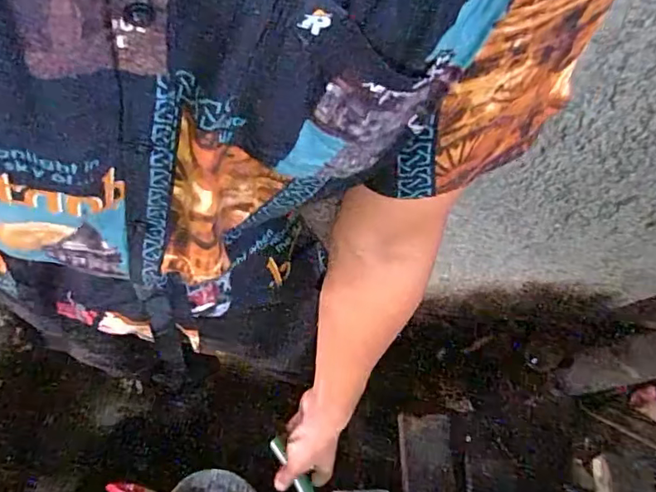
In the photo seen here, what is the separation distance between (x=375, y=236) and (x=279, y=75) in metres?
0.185

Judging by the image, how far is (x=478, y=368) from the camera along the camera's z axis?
1353mm

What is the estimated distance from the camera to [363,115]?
259 millimetres

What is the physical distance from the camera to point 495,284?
1271 mm

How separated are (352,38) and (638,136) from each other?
0.756 meters

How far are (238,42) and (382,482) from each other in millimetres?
1092

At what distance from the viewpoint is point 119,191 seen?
0.311m

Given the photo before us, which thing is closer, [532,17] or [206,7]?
[206,7]

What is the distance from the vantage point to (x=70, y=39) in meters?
0.204

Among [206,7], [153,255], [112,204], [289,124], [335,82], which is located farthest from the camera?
[153,255]

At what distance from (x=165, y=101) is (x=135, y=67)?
25mm

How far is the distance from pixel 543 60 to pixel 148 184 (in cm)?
22.5

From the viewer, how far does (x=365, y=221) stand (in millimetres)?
397

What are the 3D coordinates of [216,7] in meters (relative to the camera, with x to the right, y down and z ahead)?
(-0.045, -0.095, 0.208)

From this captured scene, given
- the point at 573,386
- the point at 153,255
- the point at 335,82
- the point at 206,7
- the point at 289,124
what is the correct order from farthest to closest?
the point at 573,386 → the point at 153,255 → the point at 289,124 → the point at 335,82 → the point at 206,7

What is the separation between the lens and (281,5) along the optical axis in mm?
206

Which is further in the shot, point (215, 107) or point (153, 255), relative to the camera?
point (153, 255)

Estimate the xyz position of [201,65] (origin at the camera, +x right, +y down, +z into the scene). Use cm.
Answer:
(-5.7, -8.1, 23.4)

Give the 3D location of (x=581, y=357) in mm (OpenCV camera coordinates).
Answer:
(626, 274, 1377)

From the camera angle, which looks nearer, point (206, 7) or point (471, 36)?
point (206, 7)

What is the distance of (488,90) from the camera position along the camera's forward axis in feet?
0.929

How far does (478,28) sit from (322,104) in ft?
0.257

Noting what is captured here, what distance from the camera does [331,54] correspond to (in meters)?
0.225
